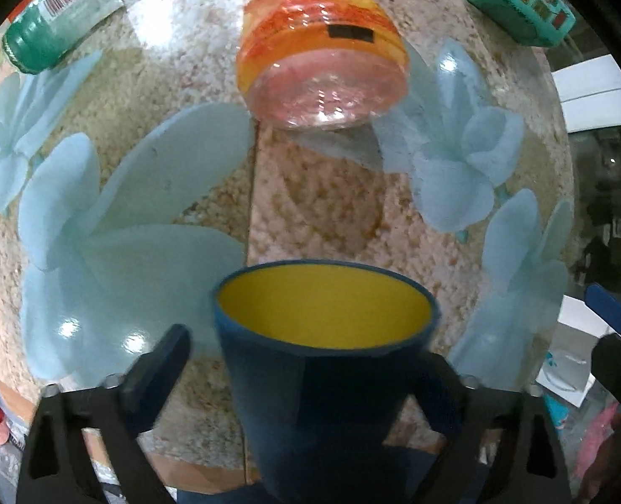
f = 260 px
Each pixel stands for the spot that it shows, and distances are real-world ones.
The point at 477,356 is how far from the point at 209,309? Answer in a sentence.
The point at 477,356 lies at a distance from the point at 209,309 of about 19.3 centimeters.
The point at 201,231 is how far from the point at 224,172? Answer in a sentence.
The point at 201,231 lies at a distance from the point at 224,172 of about 3.0 centimeters.
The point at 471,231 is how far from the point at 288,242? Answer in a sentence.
The point at 471,231 lies at a distance from the point at 288,242 of about 11.5 centimeters.
